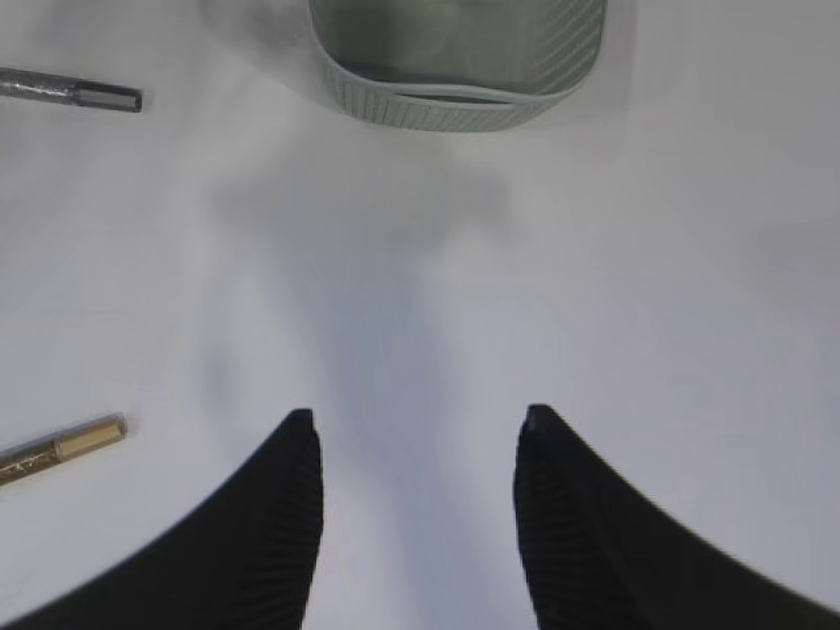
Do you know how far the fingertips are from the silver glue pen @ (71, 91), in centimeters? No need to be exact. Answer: approx 34 cm
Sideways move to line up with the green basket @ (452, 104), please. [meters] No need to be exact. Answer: About 0.02 m right.
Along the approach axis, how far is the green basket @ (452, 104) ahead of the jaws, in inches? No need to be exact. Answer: It's 9 in.
